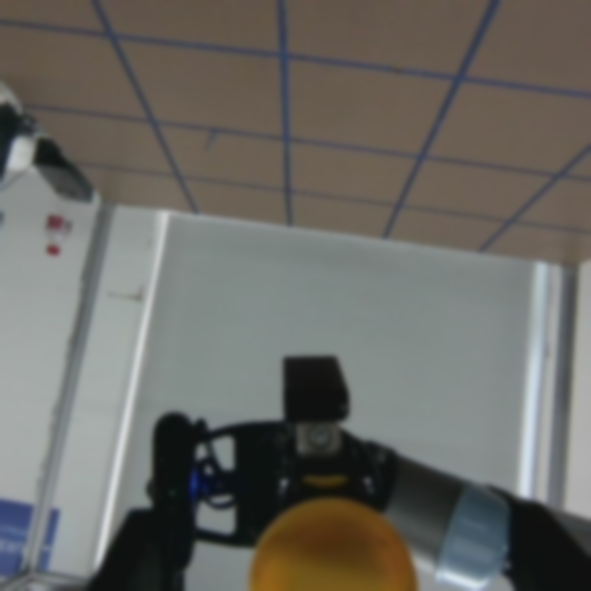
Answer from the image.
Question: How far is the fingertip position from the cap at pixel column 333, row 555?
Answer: 7.6 cm.

